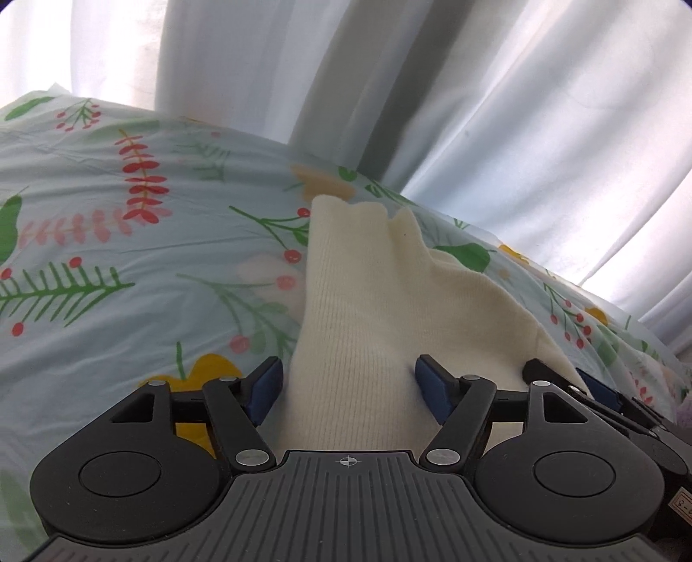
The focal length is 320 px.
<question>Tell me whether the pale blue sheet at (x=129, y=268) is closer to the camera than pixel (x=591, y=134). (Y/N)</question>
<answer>Y</answer>
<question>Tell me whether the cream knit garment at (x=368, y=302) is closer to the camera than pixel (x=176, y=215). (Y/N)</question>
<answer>Y</answer>
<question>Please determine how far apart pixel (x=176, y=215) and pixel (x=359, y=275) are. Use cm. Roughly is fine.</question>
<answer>14 centimeters</answer>
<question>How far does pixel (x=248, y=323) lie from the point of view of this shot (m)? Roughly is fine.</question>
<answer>0.18 meters</answer>
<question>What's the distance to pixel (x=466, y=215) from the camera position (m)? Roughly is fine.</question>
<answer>0.39 meters</answer>
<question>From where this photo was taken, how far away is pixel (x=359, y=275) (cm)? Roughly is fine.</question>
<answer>17 centimeters</answer>
